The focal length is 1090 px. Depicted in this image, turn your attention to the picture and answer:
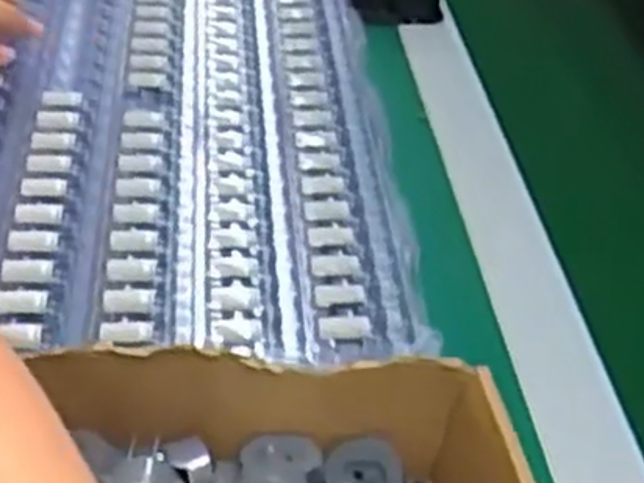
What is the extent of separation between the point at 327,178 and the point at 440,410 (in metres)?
0.16

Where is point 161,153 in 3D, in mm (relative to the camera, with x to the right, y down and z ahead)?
(-78, -43, 530)

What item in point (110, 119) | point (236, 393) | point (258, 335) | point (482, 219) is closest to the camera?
point (236, 393)

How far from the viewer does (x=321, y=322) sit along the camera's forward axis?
437mm

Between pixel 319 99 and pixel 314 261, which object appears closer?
pixel 314 261

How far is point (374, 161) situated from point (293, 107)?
0.06 meters

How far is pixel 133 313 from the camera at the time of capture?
0.44 m

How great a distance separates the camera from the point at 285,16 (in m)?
0.65

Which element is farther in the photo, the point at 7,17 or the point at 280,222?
the point at 7,17

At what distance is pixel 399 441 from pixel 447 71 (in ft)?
1.40

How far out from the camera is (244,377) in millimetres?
388

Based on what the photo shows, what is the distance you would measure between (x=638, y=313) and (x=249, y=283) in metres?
1.10

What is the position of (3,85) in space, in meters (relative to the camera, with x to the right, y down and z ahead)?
(-0.164, -0.081, 0.561)

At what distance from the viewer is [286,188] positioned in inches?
20.18

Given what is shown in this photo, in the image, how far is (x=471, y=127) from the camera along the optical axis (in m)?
0.79

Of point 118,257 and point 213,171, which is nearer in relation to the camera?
point 118,257

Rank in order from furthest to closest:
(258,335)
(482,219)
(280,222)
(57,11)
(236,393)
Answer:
1. (482,219)
2. (57,11)
3. (280,222)
4. (258,335)
5. (236,393)

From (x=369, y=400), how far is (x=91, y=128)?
23.2 centimetres

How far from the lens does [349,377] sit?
38.9 cm

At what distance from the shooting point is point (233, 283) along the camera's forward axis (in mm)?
454

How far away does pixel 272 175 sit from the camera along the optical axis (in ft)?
1.72

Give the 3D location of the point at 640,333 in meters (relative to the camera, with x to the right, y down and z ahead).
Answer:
(0.428, 0.124, 1.468)

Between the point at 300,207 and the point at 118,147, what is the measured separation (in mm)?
104
